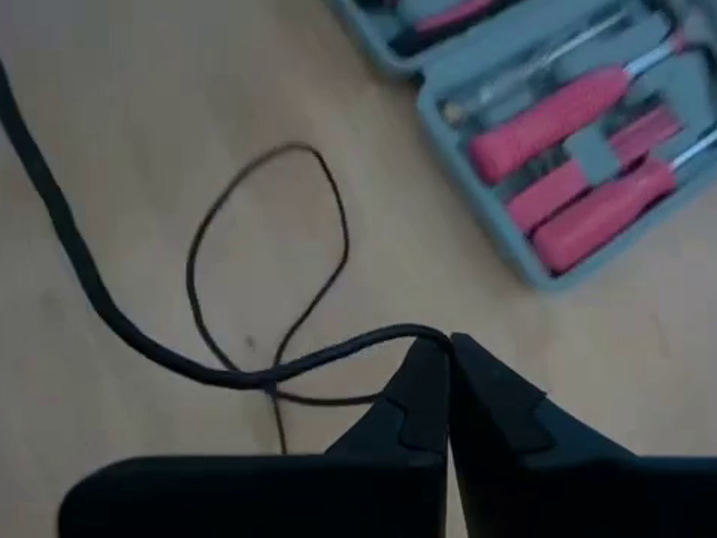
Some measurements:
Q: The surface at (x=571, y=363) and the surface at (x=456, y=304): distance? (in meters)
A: 0.069 m.
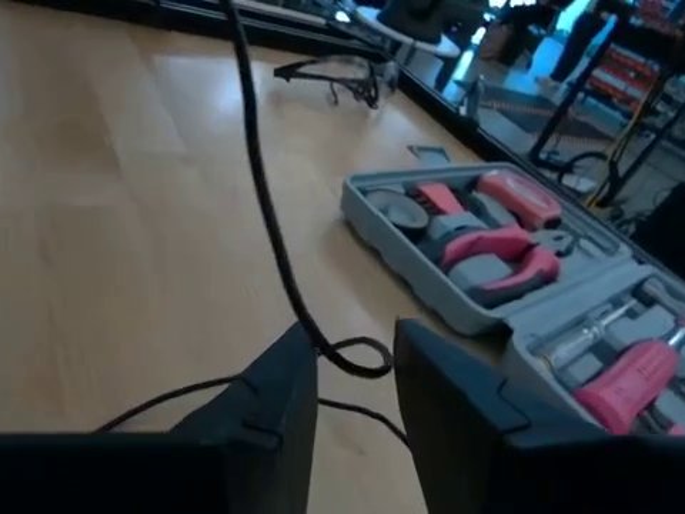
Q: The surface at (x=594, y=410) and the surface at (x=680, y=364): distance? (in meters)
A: 0.102 m.
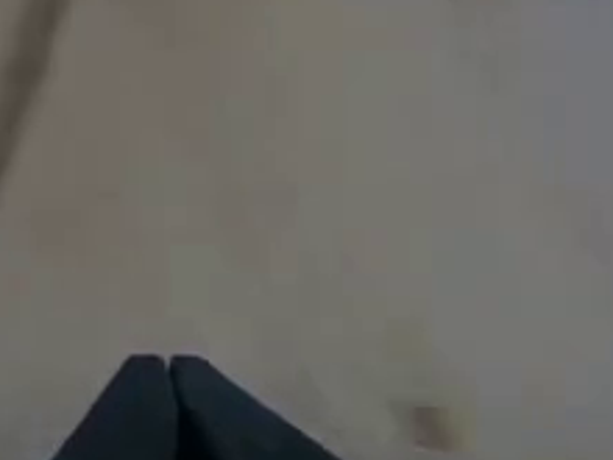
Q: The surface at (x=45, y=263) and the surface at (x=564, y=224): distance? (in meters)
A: 0.067 m.
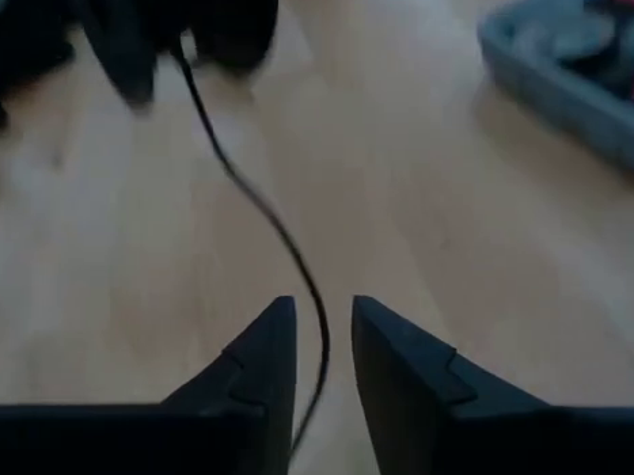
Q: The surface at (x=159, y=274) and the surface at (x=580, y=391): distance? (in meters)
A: 0.161 m.
